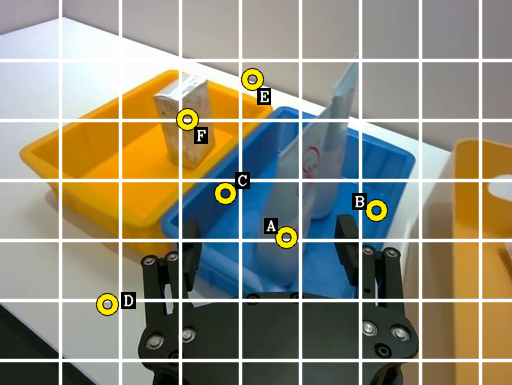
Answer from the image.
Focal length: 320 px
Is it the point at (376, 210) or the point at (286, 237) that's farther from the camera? the point at (376, 210)
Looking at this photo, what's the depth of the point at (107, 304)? 29.3 cm
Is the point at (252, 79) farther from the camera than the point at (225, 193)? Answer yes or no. yes
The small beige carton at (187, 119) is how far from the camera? 37.0 cm
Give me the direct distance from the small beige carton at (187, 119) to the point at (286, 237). 20.7 cm
